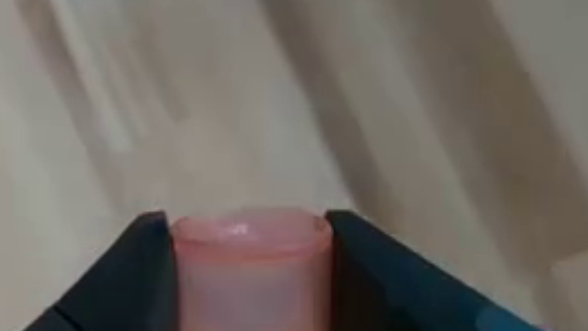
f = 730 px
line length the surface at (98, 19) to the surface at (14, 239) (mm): 109
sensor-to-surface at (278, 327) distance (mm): 100
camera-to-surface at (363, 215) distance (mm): 311
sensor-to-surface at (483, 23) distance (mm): 312
